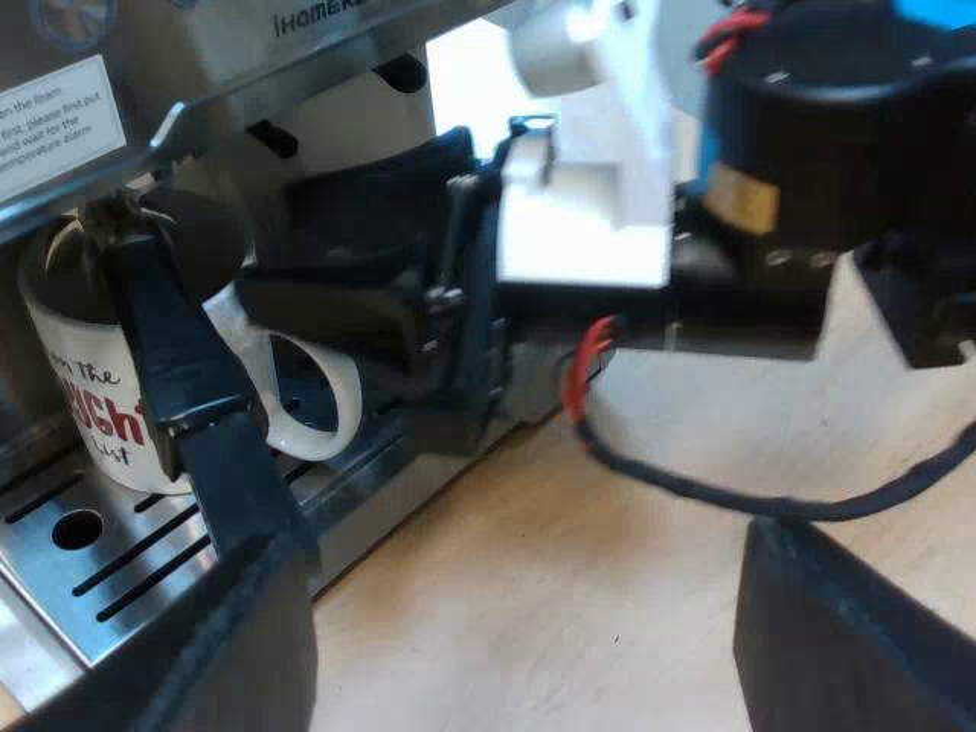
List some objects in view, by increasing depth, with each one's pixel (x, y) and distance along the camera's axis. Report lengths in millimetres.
- silver espresso machine: [234, 102], 250 mm
- white mug: [92, 362], 319 mm

